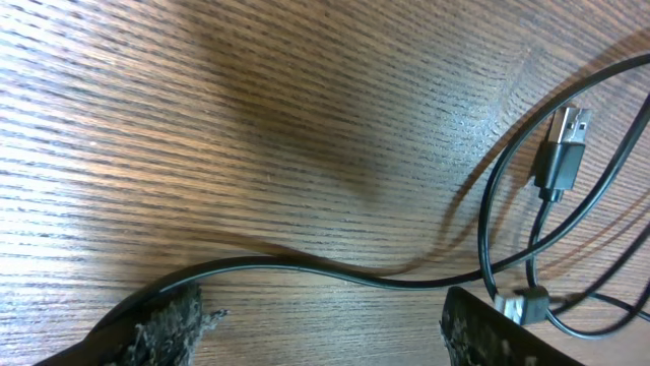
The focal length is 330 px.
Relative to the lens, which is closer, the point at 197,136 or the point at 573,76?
the point at 197,136

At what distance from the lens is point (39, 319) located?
3.31 inches

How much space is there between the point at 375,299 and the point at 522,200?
0.234ft

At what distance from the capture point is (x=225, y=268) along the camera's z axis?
9.5cm

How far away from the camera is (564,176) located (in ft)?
0.410

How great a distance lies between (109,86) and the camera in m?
0.067

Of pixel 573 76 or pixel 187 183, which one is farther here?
pixel 573 76

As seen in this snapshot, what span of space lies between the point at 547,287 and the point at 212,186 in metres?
0.182

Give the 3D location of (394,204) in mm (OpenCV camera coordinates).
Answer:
(23, 7, 109)

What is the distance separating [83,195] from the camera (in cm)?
7.4

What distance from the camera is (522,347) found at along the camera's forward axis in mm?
61

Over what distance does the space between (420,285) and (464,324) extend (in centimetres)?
4.9

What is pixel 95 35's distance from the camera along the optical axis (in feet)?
0.204

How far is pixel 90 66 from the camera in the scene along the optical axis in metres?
0.064

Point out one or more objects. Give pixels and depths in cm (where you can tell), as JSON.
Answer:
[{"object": "USB plug", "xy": [564, 147], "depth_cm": 12.0}, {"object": "cable", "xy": [335, 273]}, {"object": "silvery plug", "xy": [520, 304], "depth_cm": 16.1}]

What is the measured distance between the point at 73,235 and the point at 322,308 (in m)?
0.079

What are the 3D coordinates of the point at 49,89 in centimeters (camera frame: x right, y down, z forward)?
(-5.4, -1.8, 6.3)

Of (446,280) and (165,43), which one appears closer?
(165,43)
